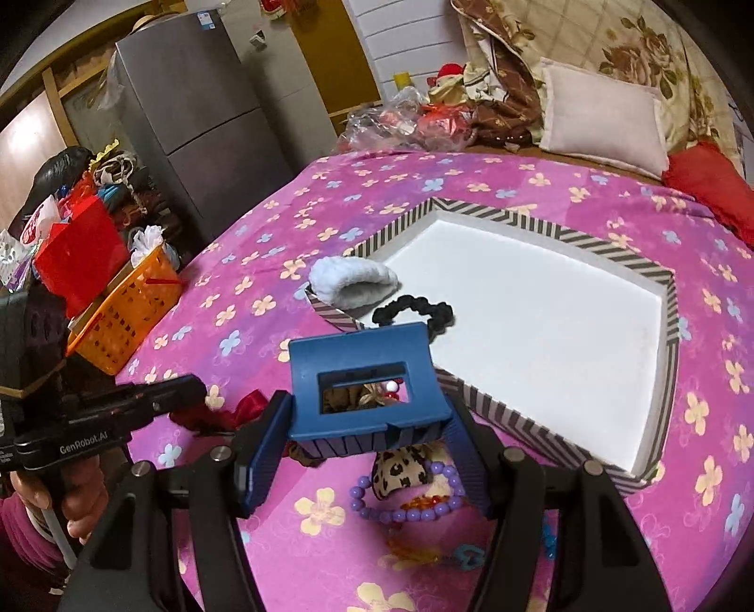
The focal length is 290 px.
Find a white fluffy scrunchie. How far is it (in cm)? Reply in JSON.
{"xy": [347, 283], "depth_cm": 25.6}
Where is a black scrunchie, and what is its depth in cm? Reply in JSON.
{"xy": [441, 313], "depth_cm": 24.2}
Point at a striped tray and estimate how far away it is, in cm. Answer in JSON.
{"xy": [553, 445], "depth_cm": 13.1}
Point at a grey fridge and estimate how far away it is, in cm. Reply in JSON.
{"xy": [192, 117], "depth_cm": 83.9}
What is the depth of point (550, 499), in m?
0.059
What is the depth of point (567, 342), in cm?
20.1
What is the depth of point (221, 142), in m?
0.993
